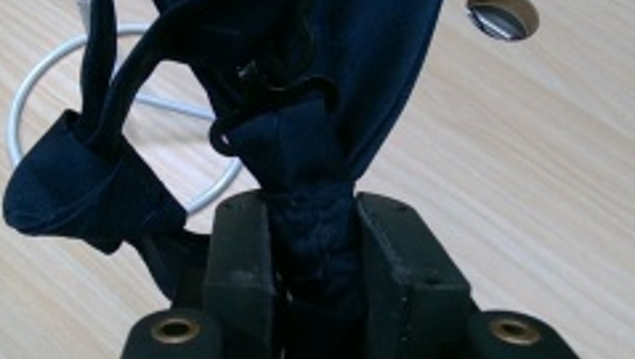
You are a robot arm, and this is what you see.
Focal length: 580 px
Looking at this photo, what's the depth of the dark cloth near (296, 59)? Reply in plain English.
The z-distance from the camera to the dark cloth near (296, 59) is 9.5 cm.
